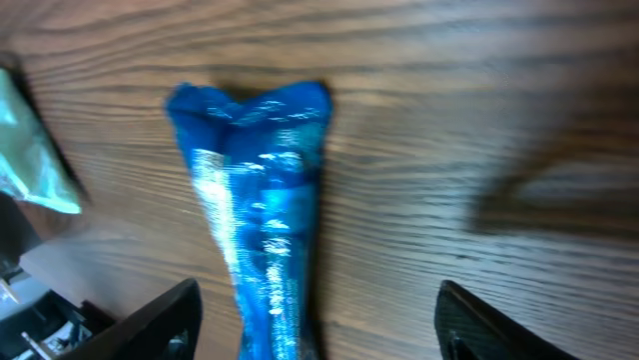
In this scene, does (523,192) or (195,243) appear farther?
(195,243)

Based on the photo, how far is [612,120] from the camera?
0.234ft

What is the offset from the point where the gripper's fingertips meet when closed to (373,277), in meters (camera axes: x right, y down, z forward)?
(0.024, 0.007, 0.042)

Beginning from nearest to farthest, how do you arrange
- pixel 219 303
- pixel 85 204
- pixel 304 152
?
pixel 304 152, pixel 219 303, pixel 85 204

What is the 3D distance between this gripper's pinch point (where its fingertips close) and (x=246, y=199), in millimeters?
37

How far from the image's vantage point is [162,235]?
0.231m

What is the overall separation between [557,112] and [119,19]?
169mm

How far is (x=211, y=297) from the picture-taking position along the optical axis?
0.238 meters

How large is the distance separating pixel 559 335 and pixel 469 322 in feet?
0.183

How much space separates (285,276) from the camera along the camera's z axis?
0.116m

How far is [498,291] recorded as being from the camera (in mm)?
107

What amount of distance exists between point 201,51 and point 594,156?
0.427 ft

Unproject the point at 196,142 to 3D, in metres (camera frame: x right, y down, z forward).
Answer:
(-0.039, -0.012, 0.105)

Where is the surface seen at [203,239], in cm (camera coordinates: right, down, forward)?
(-7.0, 3.8, 20.0)

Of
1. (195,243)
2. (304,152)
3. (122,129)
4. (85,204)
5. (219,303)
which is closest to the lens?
(304,152)

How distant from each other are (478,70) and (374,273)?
87 mm

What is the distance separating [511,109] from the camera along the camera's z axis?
0.081 metres

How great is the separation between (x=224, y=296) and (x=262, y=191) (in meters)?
0.151

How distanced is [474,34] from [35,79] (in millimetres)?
271

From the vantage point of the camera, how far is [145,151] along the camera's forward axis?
0.187m

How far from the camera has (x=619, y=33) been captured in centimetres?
6.5

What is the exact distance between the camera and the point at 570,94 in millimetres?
73

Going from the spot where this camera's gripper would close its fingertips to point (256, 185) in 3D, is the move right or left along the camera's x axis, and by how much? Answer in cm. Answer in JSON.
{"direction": "left", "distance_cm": 1.9}

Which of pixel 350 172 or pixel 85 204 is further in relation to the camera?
pixel 85 204

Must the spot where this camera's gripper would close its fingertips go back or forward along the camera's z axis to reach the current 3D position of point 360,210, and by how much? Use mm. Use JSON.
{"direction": "forward", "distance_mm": 28}

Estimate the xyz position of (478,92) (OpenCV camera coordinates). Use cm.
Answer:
(4.2, -2.2, 8.3)

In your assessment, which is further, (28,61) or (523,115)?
(28,61)
